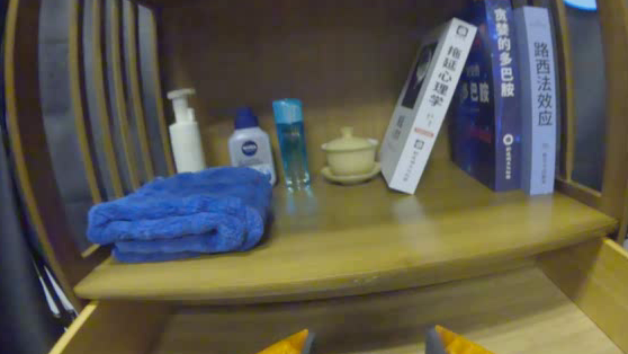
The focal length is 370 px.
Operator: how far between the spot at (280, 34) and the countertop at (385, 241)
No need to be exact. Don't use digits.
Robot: Seventeen inches.
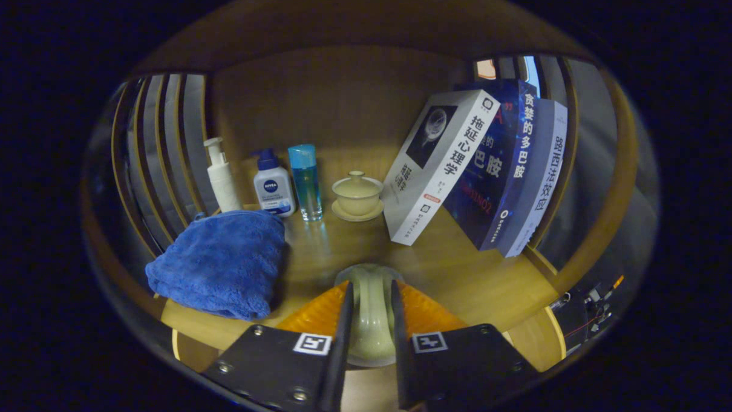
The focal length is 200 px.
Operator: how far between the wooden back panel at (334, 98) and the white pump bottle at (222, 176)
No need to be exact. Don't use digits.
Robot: Ten inches.
